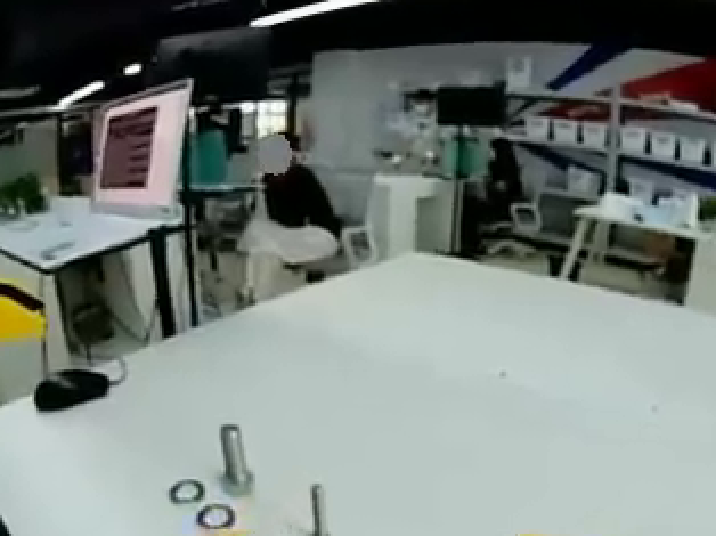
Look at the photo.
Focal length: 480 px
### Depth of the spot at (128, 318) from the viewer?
225 cm

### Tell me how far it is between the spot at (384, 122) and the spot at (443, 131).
138 cm

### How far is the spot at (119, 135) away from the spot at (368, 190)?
220 cm

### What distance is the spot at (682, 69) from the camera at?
390 cm

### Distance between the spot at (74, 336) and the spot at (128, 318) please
31 cm

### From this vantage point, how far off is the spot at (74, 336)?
213 cm

